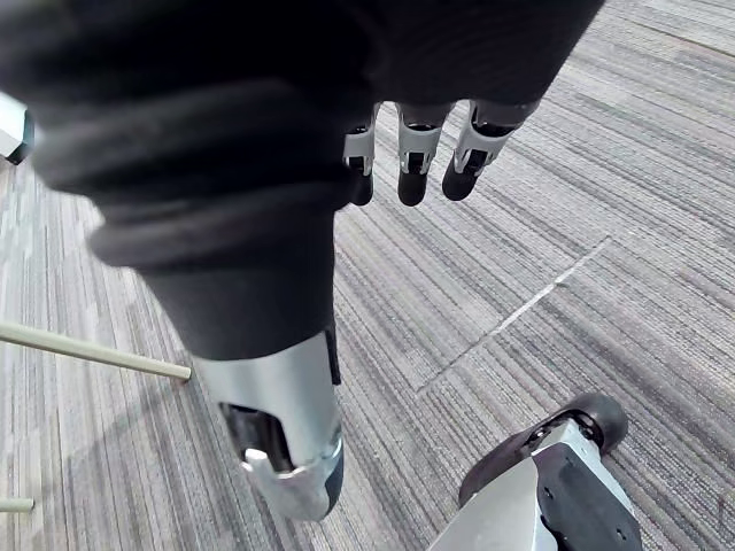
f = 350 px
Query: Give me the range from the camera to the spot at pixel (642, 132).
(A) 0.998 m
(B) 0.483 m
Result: B
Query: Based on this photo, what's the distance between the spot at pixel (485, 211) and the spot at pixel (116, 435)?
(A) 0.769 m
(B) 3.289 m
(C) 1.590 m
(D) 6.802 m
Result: A
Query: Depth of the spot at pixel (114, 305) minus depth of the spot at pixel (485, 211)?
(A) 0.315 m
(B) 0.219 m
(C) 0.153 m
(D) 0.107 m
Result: A
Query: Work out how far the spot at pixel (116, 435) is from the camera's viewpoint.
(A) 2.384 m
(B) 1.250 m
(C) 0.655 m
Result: C
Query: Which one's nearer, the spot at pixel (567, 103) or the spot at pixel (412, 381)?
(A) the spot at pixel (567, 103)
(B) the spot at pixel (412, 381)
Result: B
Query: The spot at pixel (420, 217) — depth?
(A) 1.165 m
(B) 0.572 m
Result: B
